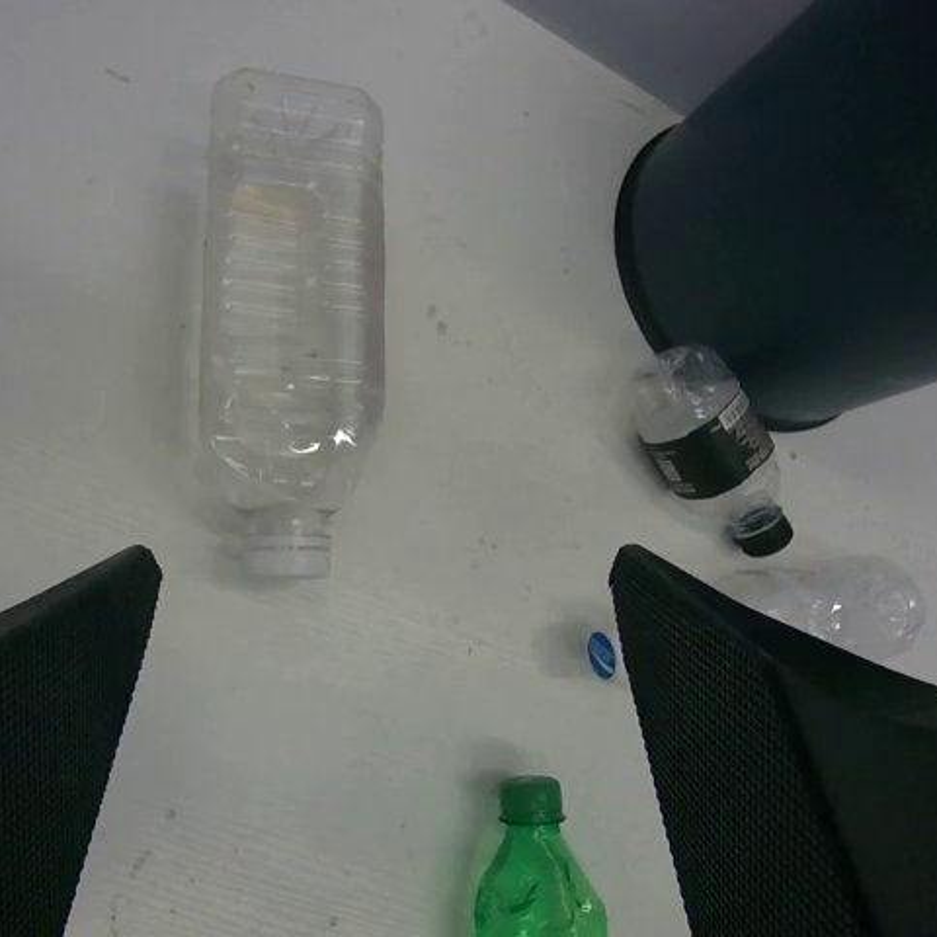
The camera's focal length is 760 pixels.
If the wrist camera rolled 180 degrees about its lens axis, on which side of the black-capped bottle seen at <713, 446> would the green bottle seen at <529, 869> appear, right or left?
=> Right
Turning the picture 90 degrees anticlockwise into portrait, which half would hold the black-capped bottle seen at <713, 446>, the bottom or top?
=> Top
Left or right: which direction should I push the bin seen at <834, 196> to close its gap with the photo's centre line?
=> Left
